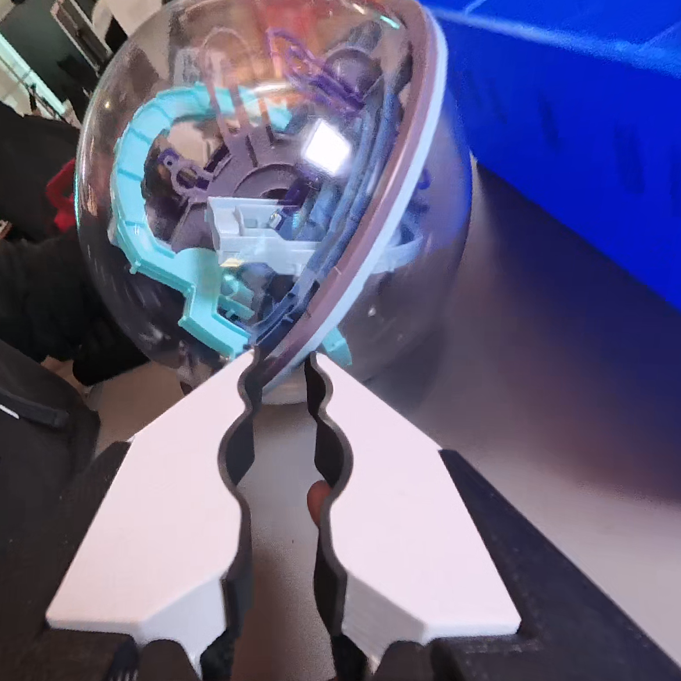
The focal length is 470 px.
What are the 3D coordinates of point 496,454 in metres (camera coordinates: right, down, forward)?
(0.058, 0.046, 0.185)

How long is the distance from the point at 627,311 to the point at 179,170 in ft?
0.584

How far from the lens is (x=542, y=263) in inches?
9.62

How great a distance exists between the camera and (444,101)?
0.152 meters

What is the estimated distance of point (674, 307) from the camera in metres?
0.195

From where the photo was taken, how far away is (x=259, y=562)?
0.200 meters

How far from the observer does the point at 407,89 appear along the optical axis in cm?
14.1

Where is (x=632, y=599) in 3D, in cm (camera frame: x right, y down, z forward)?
(8.1, 7.5, 13.5)

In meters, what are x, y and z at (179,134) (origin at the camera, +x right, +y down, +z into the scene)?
(-0.054, -0.065, 0.156)

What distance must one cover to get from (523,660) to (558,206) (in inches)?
8.74

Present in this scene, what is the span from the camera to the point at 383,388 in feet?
0.779

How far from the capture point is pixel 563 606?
0.065 meters

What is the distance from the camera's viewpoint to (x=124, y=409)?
0.358 m

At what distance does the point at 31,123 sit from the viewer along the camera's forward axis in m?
1.325
